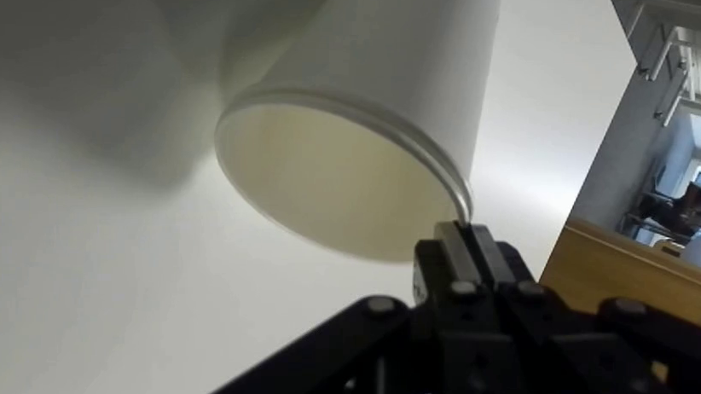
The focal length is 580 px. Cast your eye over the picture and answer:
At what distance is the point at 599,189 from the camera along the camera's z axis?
13.470 ft

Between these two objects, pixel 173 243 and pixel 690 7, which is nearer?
pixel 173 243

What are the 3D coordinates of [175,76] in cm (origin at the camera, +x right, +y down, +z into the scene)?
(-5.4, -3.7, 17.9)

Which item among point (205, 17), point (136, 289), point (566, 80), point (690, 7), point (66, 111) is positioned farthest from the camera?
point (690, 7)

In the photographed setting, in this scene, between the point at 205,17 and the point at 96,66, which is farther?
the point at 205,17

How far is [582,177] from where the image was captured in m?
0.620

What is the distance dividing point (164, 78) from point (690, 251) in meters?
3.339

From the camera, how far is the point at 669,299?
2880 millimetres

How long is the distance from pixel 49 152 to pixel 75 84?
0.020 m

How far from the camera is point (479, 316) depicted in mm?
115

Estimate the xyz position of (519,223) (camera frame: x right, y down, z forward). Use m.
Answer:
(0.149, 0.023, 0.517)

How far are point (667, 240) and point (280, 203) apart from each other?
5.200m

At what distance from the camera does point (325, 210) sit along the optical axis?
0.203m

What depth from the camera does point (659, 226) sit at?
4.913 m

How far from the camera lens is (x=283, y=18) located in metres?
0.205

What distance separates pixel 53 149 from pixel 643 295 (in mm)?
3227

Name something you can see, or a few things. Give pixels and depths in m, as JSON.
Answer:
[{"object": "white cup", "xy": [408, 38], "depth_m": 0.165}]

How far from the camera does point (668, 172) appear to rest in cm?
512.2
